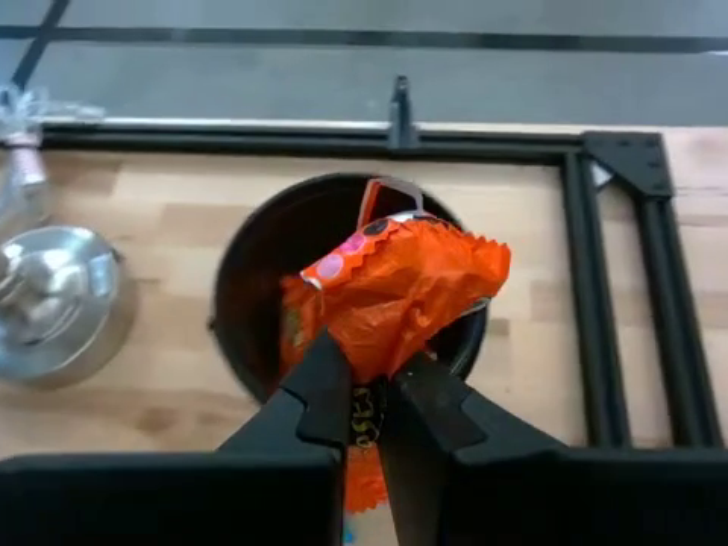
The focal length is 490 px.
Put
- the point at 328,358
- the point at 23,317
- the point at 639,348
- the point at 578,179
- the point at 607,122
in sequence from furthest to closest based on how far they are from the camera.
the point at 607,122
the point at 578,179
the point at 639,348
the point at 23,317
the point at 328,358

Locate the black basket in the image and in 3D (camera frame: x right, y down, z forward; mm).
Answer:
(247, 281), at (-72, 5, 302)

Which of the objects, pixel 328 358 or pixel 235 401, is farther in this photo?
pixel 235 401

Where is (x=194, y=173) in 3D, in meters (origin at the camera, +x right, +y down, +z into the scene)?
(-0.154, -0.091, 0.438)

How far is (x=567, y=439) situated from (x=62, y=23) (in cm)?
218.1

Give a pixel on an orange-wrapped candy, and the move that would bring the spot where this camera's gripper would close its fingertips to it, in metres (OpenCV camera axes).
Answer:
(396,296), offset (0.004, -0.014, -0.023)

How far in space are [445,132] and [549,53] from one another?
4.733 feet

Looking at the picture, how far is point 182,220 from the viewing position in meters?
0.419

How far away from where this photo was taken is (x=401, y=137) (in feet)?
1.379

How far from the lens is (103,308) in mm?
353

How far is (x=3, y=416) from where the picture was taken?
0.353 metres

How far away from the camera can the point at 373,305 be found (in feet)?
0.287

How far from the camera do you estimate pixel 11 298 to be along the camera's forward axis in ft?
1.031

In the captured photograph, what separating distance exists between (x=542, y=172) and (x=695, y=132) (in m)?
0.138

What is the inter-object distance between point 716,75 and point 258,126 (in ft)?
5.552

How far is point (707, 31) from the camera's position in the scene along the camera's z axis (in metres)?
1.648

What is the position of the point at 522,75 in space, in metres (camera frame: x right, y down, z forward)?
(0.497, -0.626, 1.593)

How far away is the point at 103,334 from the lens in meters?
0.351

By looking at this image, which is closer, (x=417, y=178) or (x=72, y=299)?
(x=72, y=299)
